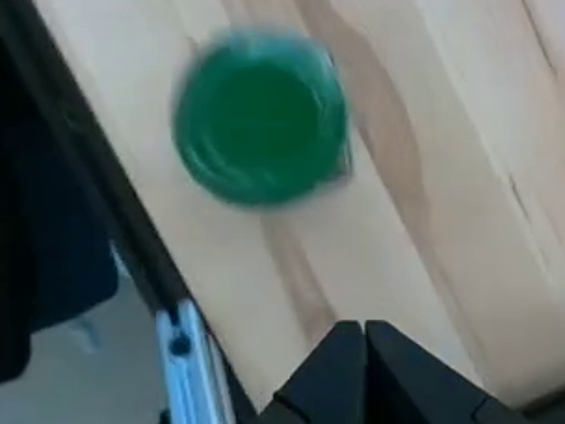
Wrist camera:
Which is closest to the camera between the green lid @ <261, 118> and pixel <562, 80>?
green lid @ <261, 118>
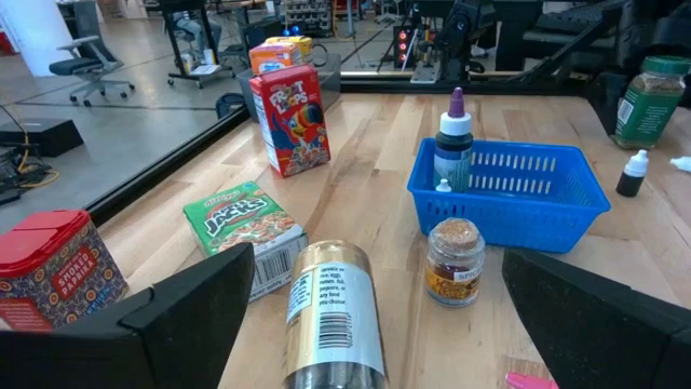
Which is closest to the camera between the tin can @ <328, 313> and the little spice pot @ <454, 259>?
tin can
